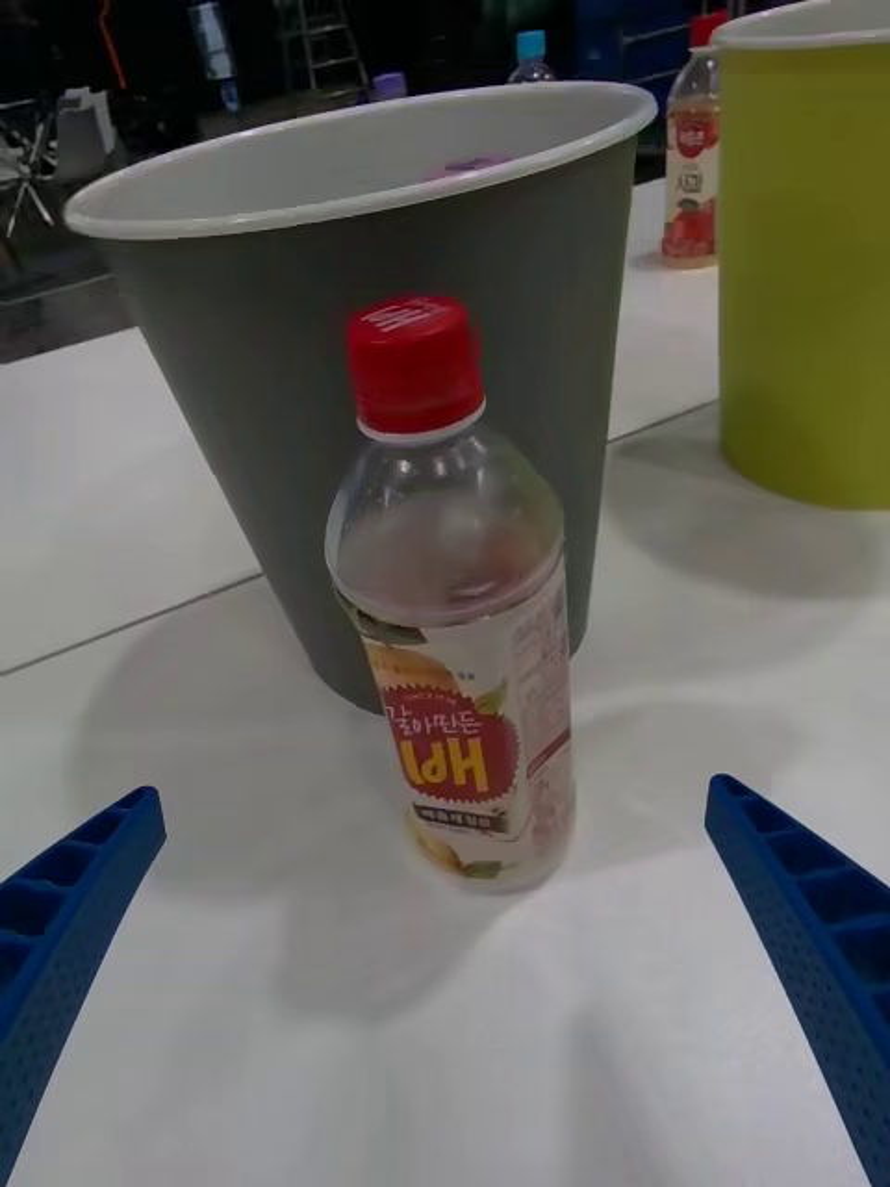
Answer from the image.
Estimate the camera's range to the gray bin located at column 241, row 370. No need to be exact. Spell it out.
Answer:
twenty-three centimetres
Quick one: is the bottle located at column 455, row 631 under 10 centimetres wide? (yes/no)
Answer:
yes
